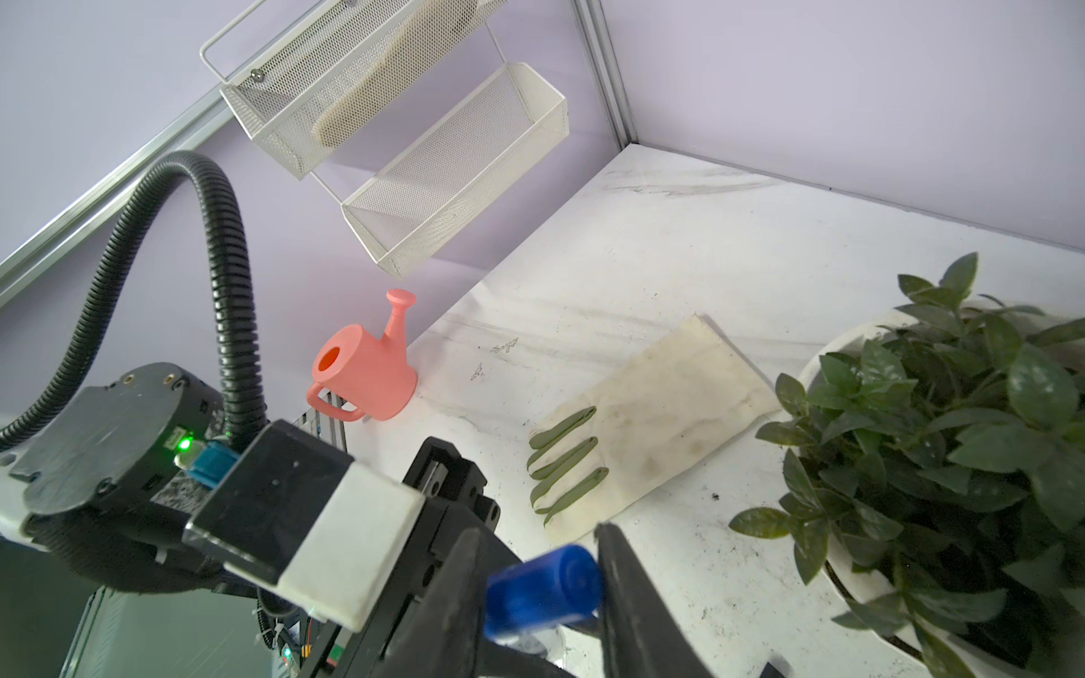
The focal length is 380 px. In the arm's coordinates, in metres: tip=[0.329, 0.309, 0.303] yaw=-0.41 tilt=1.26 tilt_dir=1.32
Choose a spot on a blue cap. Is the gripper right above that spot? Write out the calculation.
Blue cap: pixel (543, 596)
Where the gripper would land: (701, 652)
Error right in the picture: about 0.003 m
Error up in the picture: about -0.010 m (measured in the arm's xy plane; from this camera angle, the point appears above the landing spot)
Picture right, in the arm's axes = (cos(yaw), sin(yaw)) = (cos(-0.41), sin(-0.41)) = (0.917, -0.399)
Picture up, in the arm's axes = (-sin(yaw), cos(yaw)) = (0.399, 0.917)
Move = error right * picture right + error up * picture up = 0.003 * (0.917, -0.399) + (-0.010) * (0.399, 0.917) = (-0.001, -0.010) m
New position = tip + move = (0.329, 0.309) + (-0.001, -0.010) = (0.328, 0.299) m
Distance to move = sqrt((-0.001)^2 + (-0.010)^2) = 0.010 m
Lined up (within 0.02 m)? 0.010 < 0.02, so yes
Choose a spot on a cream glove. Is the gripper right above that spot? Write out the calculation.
Cream glove: pixel (646, 422)
Where the gripper would land: (701, 652)
Error right in the picture: about -0.001 m
Error up in the picture: about 0.170 m
Picture right, in the arm's axes = (cos(yaw), sin(yaw)) = (cos(-0.41), sin(-0.41)) = (0.917, -0.399)
Picture up, in the arm's axes = (-sin(yaw), cos(yaw)) = (0.399, 0.917)
Move = error right * picture right + error up * picture up = -0.001 * (0.917, -0.399) + 0.170 * (0.399, 0.917) = (0.067, 0.156) m
New position = tip + move = (0.329, 0.309) + (0.067, 0.156) = (0.396, 0.465) m
Distance to move = sqrt(0.067^2 + 0.156^2) = 0.170 m
Lined up (within 0.02 m)? 0.170 >= 0.02, so no
